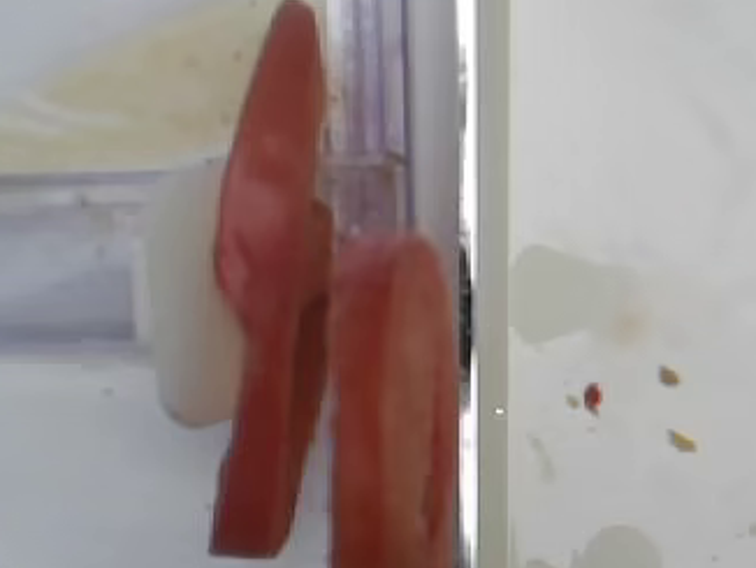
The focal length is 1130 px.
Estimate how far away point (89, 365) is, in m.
0.227
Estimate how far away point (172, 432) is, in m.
0.231
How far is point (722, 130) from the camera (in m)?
0.212
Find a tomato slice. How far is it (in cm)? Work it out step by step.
Position in the image: (272, 249)
Endpoints: (270, 555), (274, 15)
Size in pixels = sqrt((274 - 270)**2 + (555 - 15)**2) = 540 px
Physical size ~ 8.5 cm
Depth = focal length * physical size / size in pixels = 1130 * 8.5 / 540 = 17.8 cm
